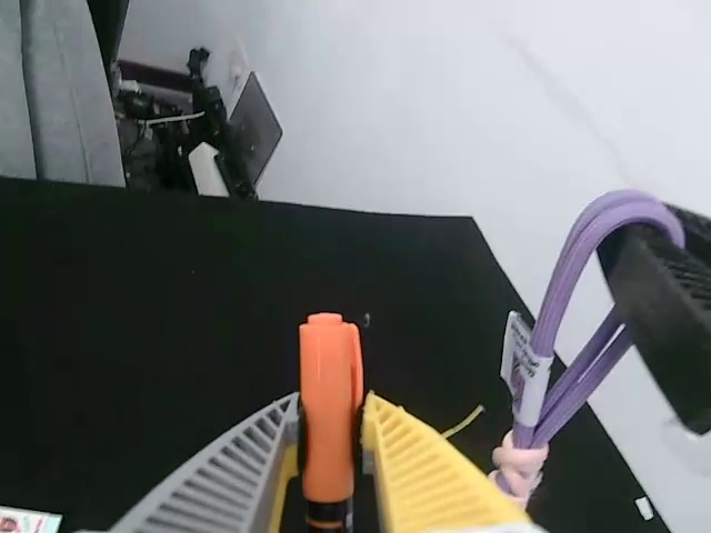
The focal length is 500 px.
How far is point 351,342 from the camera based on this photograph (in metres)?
0.132

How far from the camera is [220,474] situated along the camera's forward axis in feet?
0.289

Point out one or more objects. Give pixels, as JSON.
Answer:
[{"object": "white wall", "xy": [444, 100]}]

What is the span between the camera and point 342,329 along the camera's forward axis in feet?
0.432

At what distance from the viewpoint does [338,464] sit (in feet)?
0.404

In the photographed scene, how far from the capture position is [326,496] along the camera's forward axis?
0.398 ft

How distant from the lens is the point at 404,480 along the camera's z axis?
9.3 centimetres
